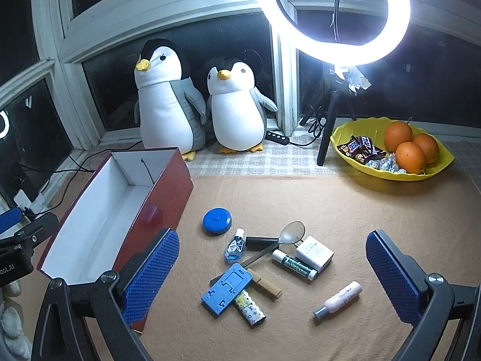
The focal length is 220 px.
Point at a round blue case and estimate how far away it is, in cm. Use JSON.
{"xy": [217, 221], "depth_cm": 36.2}
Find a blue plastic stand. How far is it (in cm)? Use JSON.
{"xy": [227, 288], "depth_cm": 26.9}
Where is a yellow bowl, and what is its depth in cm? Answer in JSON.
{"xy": [346, 131], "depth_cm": 50.2}
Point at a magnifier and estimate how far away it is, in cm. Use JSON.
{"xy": [291, 233], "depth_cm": 33.0}
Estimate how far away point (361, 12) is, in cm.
37.6
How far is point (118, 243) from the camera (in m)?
0.337
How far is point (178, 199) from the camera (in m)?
0.382
